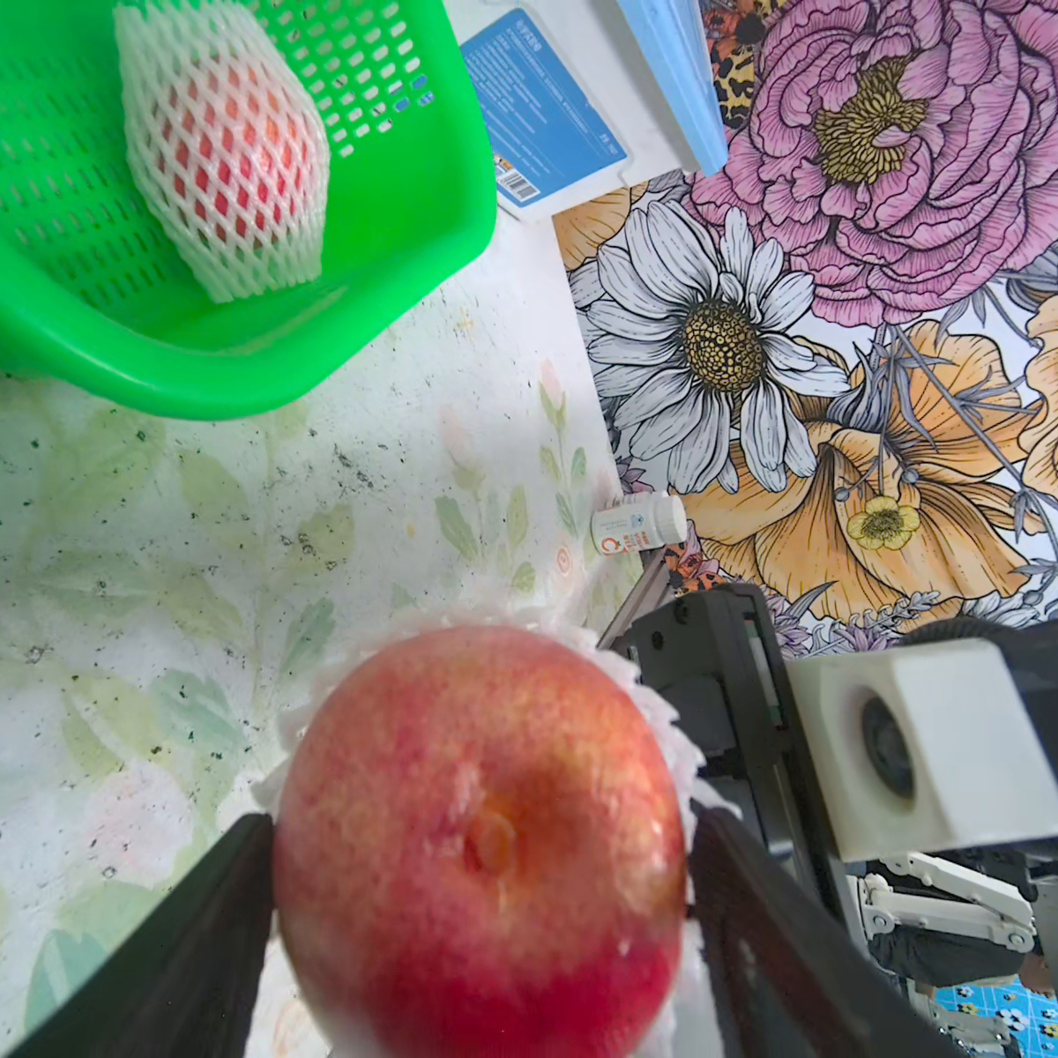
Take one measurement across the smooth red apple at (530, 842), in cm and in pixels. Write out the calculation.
True span ≈ 5.7 cm
Opposite edges: (275, 842), (682, 842)
Span in pixels = 682 − 275 = 407 px
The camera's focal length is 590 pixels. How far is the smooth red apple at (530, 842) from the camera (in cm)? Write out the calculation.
Distance from the camera = focal length × true span ÷ span in pixels = 590 × 5.7 ÷ 407 = 8.3 cm
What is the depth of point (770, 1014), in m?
0.077
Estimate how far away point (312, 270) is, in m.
0.244
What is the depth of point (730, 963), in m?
0.084
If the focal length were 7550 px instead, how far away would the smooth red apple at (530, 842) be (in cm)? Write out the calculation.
Distance from the camera = focal length × true span ÷ span in pixels = 7550 × 5.7 ÷ 407 = 105.7 cm
